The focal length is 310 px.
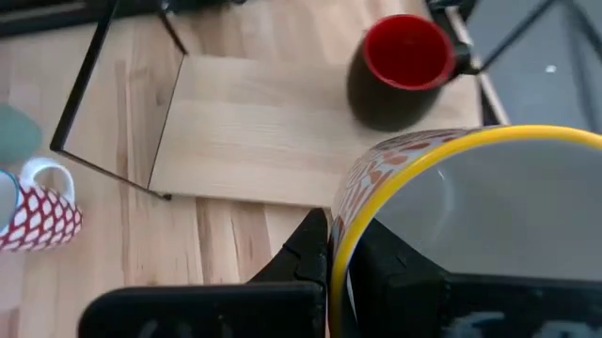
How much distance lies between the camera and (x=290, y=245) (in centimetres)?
7.6

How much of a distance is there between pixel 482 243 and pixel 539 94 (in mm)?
474

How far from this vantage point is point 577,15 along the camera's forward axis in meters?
0.51

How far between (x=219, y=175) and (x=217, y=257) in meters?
0.10

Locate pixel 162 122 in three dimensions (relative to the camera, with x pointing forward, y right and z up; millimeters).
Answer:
(442, -211, 69)

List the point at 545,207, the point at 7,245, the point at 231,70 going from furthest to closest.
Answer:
the point at 231,70 → the point at 7,245 → the point at 545,207

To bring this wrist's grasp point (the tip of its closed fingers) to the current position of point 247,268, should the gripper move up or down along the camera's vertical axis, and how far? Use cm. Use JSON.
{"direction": "down", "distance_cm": 10.3}

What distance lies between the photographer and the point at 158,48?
485 mm

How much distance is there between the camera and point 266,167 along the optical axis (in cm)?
37.1

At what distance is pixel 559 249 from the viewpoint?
111mm

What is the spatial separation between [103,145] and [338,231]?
46.1 cm

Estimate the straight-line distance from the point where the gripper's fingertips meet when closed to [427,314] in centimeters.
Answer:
6.7

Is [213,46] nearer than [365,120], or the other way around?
[365,120]

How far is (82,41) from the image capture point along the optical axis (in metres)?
0.49

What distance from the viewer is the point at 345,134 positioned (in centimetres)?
38.4

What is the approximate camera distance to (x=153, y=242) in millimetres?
388

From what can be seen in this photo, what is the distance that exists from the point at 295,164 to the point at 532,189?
279 millimetres

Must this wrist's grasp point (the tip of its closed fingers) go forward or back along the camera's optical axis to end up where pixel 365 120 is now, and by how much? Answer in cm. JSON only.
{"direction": "forward", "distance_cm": 25.9}

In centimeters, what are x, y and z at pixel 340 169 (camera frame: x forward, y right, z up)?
(36.9, 4.0, 0.0)

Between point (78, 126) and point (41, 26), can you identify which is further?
point (41, 26)

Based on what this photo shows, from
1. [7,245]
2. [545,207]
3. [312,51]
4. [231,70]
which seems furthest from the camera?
[312,51]

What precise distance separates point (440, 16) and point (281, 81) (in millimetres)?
288

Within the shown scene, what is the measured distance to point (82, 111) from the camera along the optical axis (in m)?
0.45

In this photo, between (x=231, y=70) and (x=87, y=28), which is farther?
(x=87, y=28)

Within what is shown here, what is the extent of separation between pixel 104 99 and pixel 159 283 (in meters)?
0.29

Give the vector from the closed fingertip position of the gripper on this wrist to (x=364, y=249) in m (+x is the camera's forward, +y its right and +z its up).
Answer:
(-0.035, 0.003, -0.001)

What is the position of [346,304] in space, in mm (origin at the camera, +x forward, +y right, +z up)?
(76, 10, -34)
